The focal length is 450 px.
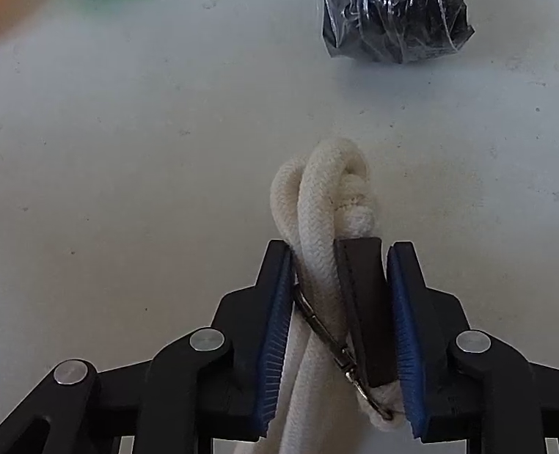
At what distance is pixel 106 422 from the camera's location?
0.241 ft

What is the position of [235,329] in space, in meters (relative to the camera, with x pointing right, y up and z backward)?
(-0.009, -0.021, -0.089)

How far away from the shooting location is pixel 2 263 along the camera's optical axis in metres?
0.162

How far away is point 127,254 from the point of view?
155mm

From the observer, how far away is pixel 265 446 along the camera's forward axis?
12.3cm

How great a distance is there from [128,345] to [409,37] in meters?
0.138

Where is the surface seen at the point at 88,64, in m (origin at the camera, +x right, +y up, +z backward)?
(-0.088, 0.068, -0.181)

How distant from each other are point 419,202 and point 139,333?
10.3 centimetres

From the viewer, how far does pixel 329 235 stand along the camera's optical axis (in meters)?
0.114

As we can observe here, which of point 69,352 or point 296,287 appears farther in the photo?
point 69,352

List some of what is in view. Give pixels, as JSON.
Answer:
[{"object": "folded white rope", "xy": [320, 255]}]

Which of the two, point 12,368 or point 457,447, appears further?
point 12,368

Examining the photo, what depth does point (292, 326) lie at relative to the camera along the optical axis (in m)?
0.123

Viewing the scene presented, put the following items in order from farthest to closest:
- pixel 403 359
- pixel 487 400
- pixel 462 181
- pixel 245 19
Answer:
pixel 245 19
pixel 462 181
pixel 403 359
pixel 487 400

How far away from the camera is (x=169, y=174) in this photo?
0.160m

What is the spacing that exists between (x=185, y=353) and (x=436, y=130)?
11.4 centimetres

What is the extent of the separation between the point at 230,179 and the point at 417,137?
6.6 cm

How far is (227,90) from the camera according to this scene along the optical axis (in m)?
0.166
